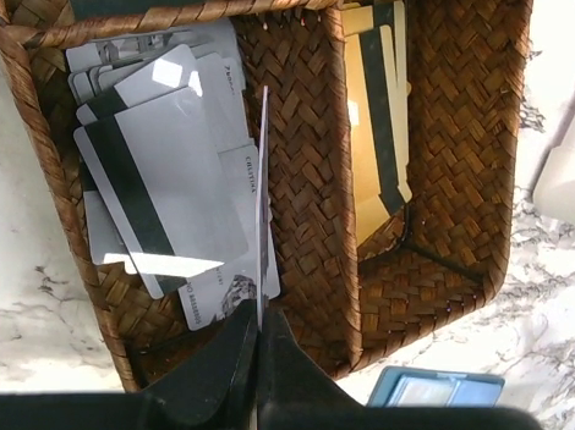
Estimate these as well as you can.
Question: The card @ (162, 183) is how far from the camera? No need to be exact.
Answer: ~0.21 metres

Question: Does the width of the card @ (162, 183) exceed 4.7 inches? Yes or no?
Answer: No

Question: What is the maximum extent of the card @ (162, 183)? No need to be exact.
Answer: ~0.08 metres

